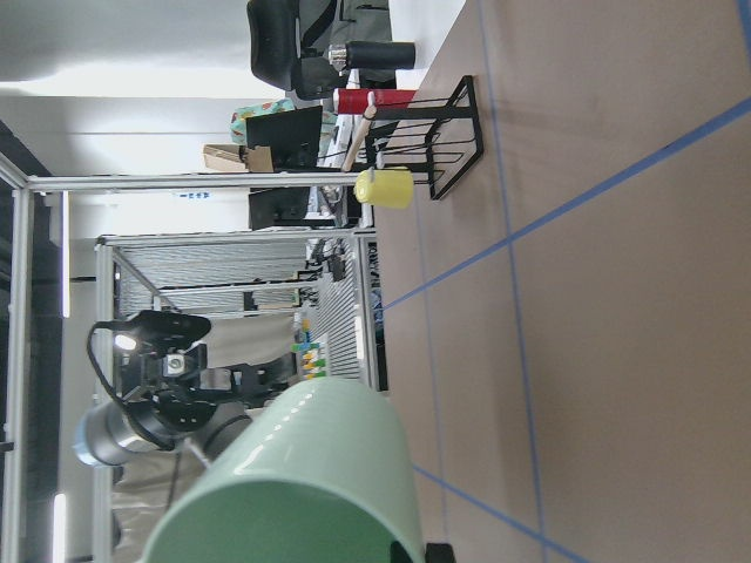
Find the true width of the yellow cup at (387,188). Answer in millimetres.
65
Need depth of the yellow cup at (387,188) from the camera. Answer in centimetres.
96.1
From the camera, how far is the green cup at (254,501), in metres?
0.203
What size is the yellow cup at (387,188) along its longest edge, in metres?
0.111
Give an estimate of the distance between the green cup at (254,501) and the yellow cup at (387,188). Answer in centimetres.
79.9
